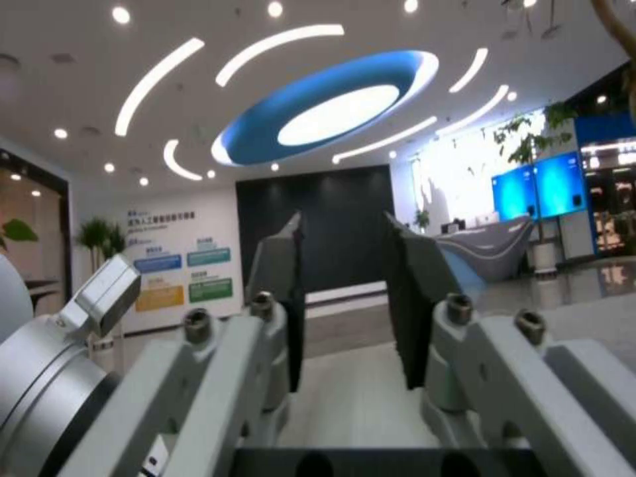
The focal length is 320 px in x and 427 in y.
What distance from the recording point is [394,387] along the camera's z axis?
1701 millimetres
